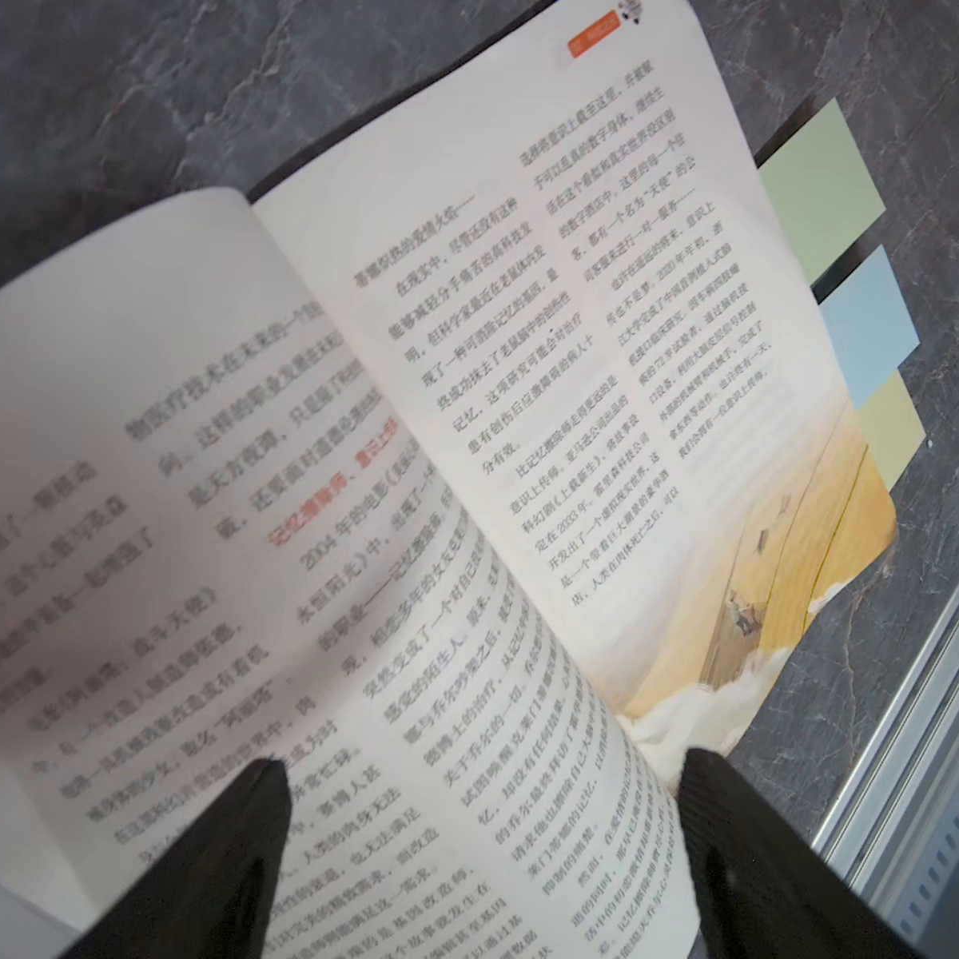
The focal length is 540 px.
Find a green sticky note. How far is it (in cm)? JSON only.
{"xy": [823, 194], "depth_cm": 22.6}
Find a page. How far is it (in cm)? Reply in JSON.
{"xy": [535, 244], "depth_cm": 18.0}
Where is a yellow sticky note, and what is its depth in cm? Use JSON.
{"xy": [887, 417], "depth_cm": 26.9}
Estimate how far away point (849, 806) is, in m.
0.286
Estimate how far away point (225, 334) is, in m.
0.119
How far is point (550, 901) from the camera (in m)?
0.160
